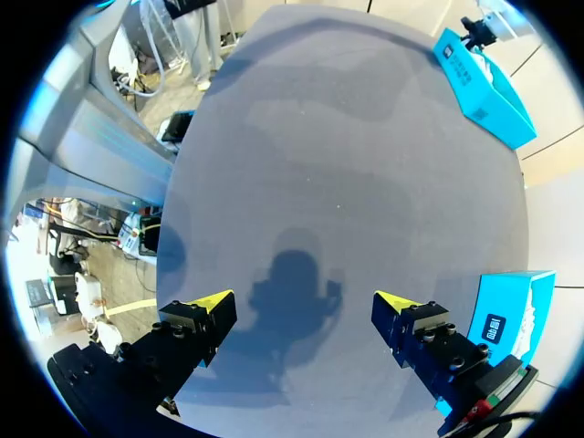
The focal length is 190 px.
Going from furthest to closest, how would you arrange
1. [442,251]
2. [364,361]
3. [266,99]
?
[266,99] → [442,251] → [364,361]

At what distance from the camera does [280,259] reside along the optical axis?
0.901 ft

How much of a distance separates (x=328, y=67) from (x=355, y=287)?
44.9 cm

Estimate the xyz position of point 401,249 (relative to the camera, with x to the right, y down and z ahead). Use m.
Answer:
(0.153, 0.040, 0.277)

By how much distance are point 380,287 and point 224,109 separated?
0.431 m

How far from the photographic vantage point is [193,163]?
29.2 centimetres

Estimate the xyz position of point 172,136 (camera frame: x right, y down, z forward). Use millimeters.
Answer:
(-676, -449, 731)

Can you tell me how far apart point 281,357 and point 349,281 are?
0.549 feet

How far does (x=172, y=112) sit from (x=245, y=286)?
1.752 meters

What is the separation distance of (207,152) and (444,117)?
523 millimetres

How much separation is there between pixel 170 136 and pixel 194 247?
84.2 centimetres

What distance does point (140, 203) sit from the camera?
21.51 inches

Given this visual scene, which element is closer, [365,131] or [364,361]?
[364,361]

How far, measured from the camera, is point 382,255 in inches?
10.87

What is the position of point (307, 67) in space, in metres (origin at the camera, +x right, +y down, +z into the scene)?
(0.005, -0.351, 0.323)

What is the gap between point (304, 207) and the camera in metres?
0.284

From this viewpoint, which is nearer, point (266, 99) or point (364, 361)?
point (364, 361)

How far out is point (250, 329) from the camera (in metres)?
0.260

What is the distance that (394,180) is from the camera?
0.291m

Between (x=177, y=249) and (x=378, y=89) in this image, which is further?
(x=378, y=89)

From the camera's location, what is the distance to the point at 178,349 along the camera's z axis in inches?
1.92

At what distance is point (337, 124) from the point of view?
0.992 ft

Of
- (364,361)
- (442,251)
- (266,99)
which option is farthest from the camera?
(266,99)
